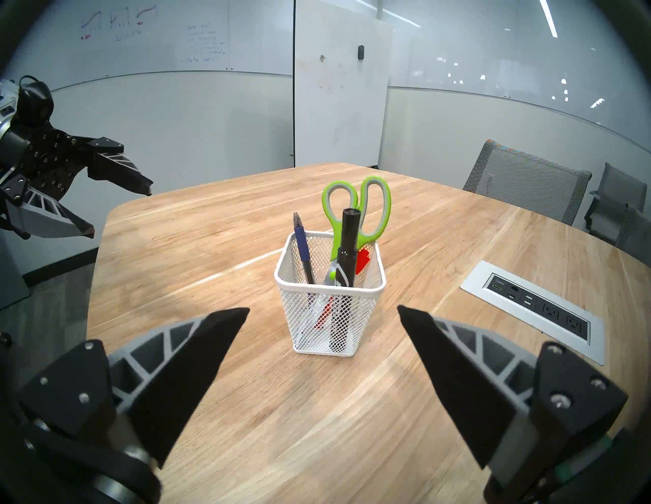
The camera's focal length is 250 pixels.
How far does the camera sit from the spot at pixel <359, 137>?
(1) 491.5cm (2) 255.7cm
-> 2
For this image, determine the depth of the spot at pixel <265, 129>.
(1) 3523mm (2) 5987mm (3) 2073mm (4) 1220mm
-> 3
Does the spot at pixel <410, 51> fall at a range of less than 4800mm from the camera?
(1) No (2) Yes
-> 2
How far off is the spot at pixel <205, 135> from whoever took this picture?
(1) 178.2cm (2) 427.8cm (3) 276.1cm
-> 1
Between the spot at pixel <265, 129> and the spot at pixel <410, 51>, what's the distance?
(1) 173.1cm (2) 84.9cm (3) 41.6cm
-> 1
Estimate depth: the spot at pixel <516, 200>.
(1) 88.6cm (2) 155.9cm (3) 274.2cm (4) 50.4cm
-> 1
